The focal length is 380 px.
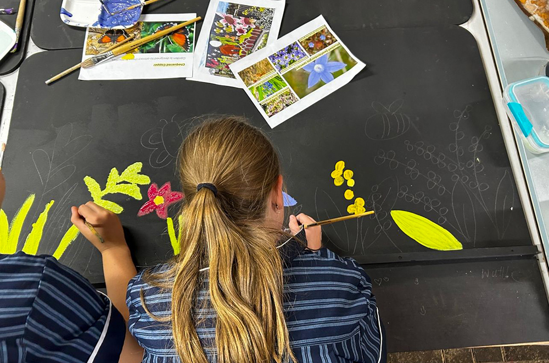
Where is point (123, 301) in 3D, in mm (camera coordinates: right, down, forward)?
(-326, 260, 818)

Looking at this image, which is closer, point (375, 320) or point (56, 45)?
point (375, 320)

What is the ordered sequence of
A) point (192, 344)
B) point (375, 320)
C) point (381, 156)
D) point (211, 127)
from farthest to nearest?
point (381, 156)
point (375, 320)
point (211, 127)
point (192, 344)

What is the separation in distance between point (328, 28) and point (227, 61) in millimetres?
301

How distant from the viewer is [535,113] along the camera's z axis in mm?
946

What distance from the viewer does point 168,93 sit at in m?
1.00

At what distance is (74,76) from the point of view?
102cm

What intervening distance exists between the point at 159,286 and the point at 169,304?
34mm

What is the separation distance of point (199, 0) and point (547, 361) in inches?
59.1

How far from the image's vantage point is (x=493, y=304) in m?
0.83

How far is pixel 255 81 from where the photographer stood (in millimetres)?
1003

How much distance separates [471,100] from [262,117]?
0.54m

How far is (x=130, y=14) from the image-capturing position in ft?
3.53

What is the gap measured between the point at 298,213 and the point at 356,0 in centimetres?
67

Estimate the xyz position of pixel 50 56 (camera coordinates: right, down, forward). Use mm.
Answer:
(-614, -340, 1034)

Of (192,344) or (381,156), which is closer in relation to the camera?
(192,344)

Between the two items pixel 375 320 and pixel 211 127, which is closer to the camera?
pixel 211 127

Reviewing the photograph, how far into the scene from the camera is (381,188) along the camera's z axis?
904mm

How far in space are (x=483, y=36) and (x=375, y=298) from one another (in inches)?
30.8

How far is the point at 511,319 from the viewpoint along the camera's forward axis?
0.81 m

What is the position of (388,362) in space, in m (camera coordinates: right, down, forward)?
(0.34, 0.53, 1.11)

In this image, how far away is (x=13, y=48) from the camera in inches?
40.9

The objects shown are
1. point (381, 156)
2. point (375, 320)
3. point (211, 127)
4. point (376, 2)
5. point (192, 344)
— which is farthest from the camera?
point (376, 2)
